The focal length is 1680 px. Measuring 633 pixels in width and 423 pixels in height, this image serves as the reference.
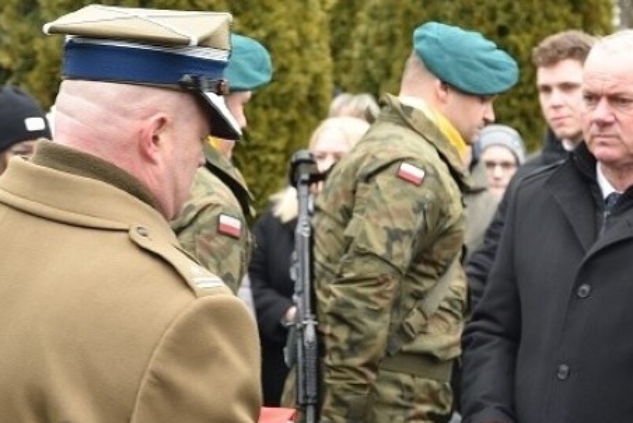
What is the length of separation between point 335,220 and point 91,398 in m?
3.02

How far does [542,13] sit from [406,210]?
646 centimetres

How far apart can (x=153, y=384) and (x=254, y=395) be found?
0.22 meters

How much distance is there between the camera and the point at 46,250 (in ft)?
9.79

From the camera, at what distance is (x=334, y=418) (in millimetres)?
5602

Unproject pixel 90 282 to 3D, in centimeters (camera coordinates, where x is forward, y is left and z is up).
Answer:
(290, 39, -12)

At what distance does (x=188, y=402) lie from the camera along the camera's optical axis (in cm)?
282

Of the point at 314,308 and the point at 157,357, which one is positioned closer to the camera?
the point at 157,357

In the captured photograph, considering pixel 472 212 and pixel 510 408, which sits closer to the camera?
pixel 510 408

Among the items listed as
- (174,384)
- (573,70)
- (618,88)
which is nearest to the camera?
(174,384)

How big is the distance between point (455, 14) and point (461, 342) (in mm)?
6547

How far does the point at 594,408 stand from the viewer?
5.04 metres

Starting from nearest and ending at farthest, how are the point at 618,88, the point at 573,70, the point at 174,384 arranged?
the point at 174,384 → the point at 618,88 → the point at 573,70

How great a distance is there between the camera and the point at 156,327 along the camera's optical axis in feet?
9.29

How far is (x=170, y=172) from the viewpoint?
3.09m

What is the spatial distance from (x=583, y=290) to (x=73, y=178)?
243 centimetres

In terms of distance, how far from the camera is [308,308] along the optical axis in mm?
5730

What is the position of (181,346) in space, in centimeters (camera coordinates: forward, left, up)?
(284, 23, -23)

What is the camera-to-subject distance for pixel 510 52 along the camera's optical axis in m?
11.7

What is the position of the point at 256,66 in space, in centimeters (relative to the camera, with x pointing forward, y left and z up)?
(618, 22, 53)

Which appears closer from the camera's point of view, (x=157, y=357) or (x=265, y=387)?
(x=157, y=357)

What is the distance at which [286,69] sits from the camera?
29.9ft

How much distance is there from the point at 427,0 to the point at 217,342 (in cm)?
976
